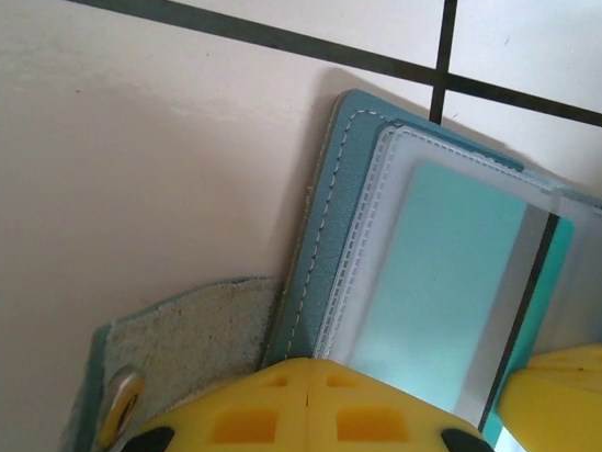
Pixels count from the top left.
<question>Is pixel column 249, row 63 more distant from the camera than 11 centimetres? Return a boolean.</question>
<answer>False</answer>
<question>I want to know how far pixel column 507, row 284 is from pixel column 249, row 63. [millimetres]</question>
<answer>About 84 millimetres apart.</answer>
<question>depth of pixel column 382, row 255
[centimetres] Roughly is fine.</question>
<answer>9 centimetres.</answer>
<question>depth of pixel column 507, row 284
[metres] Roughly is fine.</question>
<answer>About 0.11 metres.</answer>
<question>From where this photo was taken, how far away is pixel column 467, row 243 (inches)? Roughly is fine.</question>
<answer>Roughly 4 inches.</answer>
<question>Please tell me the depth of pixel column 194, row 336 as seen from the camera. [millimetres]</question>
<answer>Pixel column 194, row 336 sits about 80 millimetres away.</answer>
